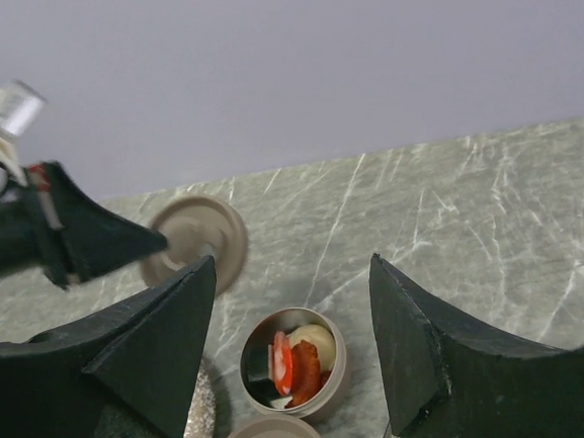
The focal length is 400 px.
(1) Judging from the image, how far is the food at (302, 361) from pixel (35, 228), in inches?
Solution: It comes to 10.3 in.
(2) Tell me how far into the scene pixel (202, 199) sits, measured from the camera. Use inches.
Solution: 16.7 in or so.
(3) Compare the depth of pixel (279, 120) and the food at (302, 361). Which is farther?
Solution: Pixel (279, 120) is deeper.
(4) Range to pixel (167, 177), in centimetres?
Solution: Close to 77.6 cm.
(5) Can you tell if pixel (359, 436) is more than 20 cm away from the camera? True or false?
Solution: true
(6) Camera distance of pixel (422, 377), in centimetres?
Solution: Its depth is about 7.9 cm.
